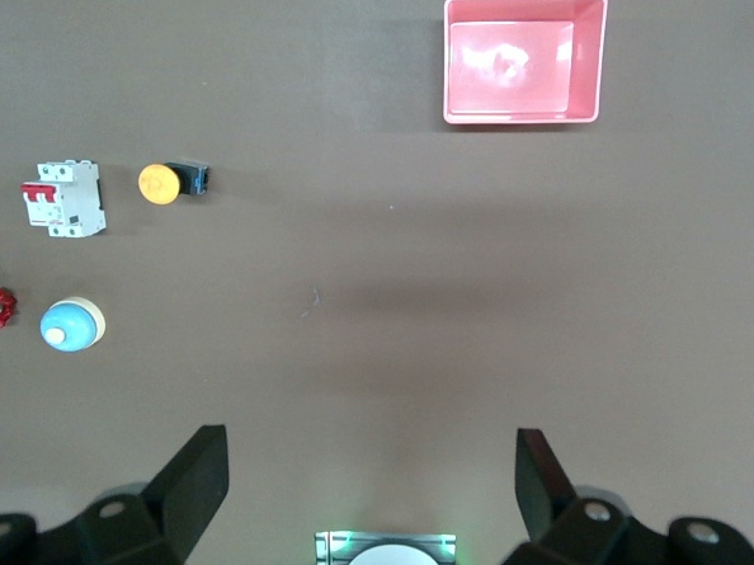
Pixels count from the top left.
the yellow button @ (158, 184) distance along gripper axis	32.9cm.
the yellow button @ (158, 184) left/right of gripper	Left.
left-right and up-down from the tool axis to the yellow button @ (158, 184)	Left by 23.2cm, then up by 9.8cm.
